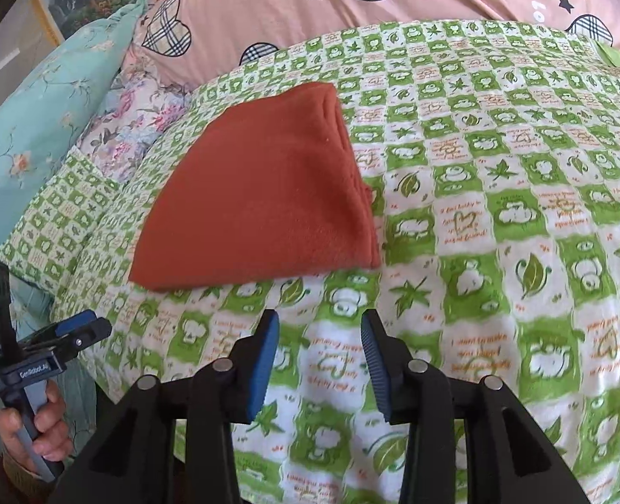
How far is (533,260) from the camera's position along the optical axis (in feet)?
0.355

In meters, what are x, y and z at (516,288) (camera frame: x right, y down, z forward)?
(0.111, 0.020, 0.107)

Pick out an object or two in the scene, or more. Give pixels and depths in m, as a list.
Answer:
- bedsheet [512, 267]: 0.115 m

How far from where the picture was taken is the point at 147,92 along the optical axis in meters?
0.537

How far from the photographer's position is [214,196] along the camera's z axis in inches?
8.93

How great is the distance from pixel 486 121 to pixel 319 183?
195 millimetres

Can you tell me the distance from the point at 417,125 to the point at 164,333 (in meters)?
0.332

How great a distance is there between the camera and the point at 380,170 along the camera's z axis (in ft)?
0.737

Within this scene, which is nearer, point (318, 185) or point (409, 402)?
point (409, 402)

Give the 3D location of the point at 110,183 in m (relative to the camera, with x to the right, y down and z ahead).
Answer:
(-0.531, -0.180, 0.525)

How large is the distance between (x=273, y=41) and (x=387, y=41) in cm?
26.9

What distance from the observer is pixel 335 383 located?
0.131m

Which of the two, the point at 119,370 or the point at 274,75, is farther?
the point at 274,75

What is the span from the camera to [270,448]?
0.126 m

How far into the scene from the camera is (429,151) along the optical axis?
0.214m

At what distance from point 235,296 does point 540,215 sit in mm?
230

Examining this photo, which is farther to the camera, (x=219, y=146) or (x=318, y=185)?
(x=219, y=146)

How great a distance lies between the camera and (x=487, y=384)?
2.40 inches
